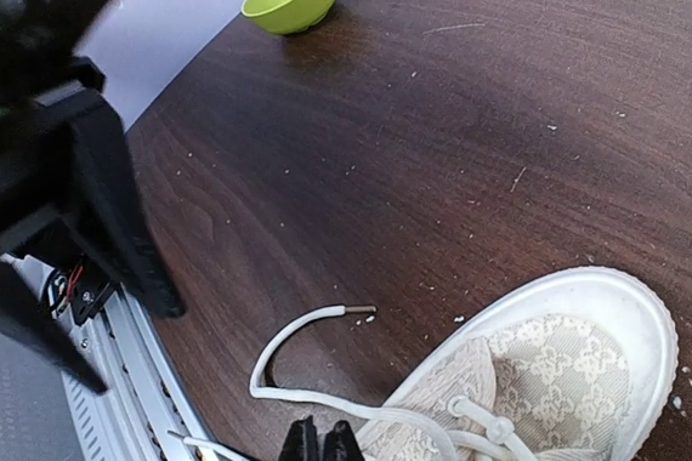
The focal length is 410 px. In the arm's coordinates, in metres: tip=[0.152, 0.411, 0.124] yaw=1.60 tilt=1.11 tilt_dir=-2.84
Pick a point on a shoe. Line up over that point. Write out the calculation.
Shoe: at (534, 404)
Spot straight below the gripper: (398, 446)
Offset right in the picture ≈ 0.050 m
Offset up in the picture ≈ 0.009 m
Picture right, in the arm's axes = (cos(yaw), sin(yaw)) = (cos(1.60), sin(1.60)) = (-0.029, 1.000)
Picture up, in the arm's axes = (-sin(yaw), cos(yaw)) = (-1.000, -0.029)
Move = offset right × picture right + offset up × picture up = 0.050 × (-0.029, 1.000) + 0.009 × (-1.000, -0.029) = (-0.010, 0.050) m
Target = tip + move = (0.152, 0.411) + (-0.010, 0.050) = (0.142, 0.461) m
Distance to move = √((-0.010)² + 0.050²) = 0.051 m
Lined up to begin with (within 0.02 m)? 0.051 ≥ 0.02, so no
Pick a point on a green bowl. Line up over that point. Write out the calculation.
Green bowl: at (294, 6)
Spot straight below the gripper: (398, 446)
Offset right in the picture ≈ -0.052 m
Offset up in the picture ≈ 0.383 m
Picture right, in the arm's axes = (cos(yaw), sin(yaw)) = (cos(1.60), sin(1.60)) = (-0.029, 1.000)
Picture up, in the arm's axes = (-sin(yaw), cos(yaw)) = (-1.000, -0.029)
Move = offset right × picture right + offset up × picture up = -0.052 × (-0.029, 1.000) + 0.383 × (-1.000, -0.029) = (-0.381, -0.063) m
Target = tip + move = (0.152, 0.411) + (-0.381, -0.063) = (-0.229, 0.348) m
Distance to move = √((-0.381)² + (-0.063)²) = 0.386 m
Lined up to begin with (within 0.02 m)? 0.386 ≥ 0.02, so no
